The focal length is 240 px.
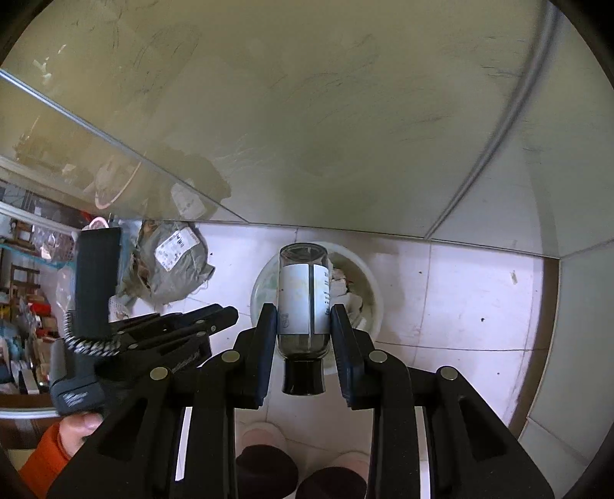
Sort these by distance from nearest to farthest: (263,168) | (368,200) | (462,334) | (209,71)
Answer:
1. (209,71)
2. (263,168)
3. (368,200)
4. (462,334)

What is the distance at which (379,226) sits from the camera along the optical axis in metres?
0.367

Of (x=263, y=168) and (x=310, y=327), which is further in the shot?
(x=263, y=168)

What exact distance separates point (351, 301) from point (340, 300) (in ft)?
0.052

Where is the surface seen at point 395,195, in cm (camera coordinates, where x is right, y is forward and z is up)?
(10.3, 23.6, 6.3)

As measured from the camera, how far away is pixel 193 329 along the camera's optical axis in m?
0.195

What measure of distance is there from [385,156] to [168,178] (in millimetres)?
273

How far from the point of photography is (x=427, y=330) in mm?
404

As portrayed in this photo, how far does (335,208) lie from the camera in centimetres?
31.7

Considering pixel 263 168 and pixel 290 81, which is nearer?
pixel 290 81

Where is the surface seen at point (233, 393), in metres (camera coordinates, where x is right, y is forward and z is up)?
(-0.021, 0.062, -0.044)

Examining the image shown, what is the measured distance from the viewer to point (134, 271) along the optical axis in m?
0.553

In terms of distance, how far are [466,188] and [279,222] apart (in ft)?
1.114

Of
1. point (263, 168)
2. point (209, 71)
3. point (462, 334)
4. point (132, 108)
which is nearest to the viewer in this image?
point (209, 71)

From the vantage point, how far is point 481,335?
364 millimetres

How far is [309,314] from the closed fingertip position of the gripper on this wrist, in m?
0.021

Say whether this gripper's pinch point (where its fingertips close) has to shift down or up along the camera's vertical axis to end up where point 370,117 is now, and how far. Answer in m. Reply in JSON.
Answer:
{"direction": "up", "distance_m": 0.122}

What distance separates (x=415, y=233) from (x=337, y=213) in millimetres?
147

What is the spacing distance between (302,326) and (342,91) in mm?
128

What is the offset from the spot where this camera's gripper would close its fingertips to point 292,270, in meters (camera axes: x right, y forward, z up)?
(-0.005, -0.014, 0.028)

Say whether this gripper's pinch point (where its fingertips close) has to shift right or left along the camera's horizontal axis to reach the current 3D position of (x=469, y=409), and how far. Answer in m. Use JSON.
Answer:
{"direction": "right", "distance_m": 0.050}

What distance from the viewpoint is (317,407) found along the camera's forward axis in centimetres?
44.1

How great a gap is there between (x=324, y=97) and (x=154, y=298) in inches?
24.46

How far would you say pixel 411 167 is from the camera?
0.173 metres

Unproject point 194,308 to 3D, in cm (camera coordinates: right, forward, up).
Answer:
(-28.1, 56.8, -14.5)

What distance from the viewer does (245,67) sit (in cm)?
9.6
